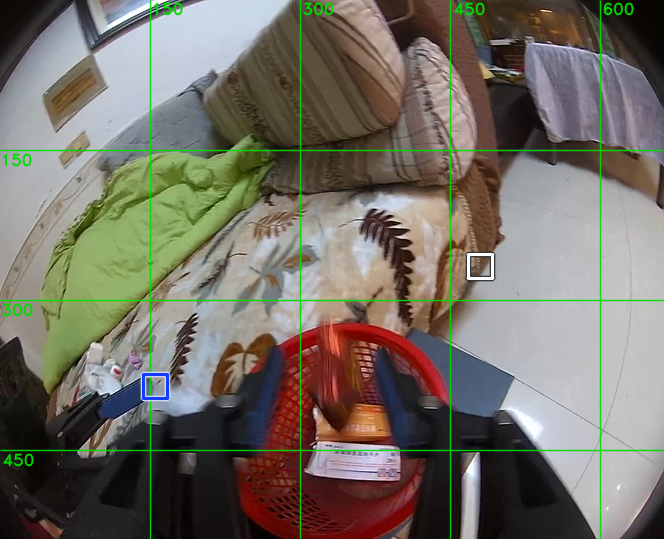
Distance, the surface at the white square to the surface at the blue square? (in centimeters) Estimated: 65.4 cm.
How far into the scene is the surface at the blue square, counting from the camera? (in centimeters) Estimated at 31.4 cm.
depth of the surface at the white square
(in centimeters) Approximately 47.7 cm.
